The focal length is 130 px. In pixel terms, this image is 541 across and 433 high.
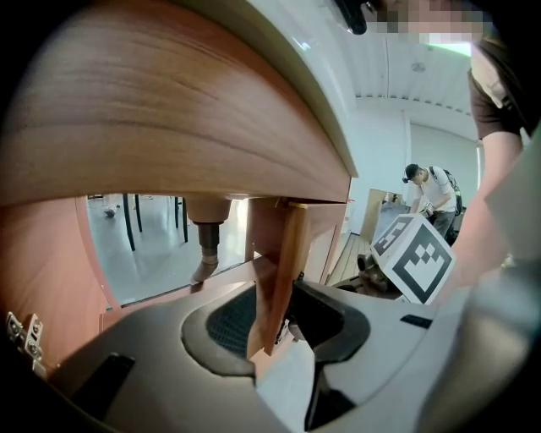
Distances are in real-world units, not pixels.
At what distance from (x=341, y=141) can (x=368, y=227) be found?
2633 mm

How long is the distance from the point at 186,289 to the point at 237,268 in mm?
170

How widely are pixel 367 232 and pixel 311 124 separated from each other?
270.1cm

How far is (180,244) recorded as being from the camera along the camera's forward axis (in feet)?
2.344

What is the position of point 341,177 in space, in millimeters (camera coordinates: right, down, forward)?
(126, -74, 212)

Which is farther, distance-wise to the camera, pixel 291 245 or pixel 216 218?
pixel 216 218

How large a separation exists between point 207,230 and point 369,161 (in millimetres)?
2901

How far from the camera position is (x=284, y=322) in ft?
0.498

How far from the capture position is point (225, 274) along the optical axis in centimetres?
35.6

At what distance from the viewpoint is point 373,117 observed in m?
1.766

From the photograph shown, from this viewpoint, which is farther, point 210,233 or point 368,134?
point 368,134

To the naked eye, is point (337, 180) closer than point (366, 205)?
Yes

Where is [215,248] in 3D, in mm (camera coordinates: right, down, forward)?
(-109, 59, 229)

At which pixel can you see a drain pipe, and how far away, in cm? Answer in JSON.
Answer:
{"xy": [204, 246], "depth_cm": 21.9}

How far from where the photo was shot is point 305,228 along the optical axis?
11.9 cm

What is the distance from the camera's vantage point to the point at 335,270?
997 millimetres

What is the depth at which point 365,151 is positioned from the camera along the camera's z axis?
2019mm

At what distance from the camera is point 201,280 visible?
11.36 inches
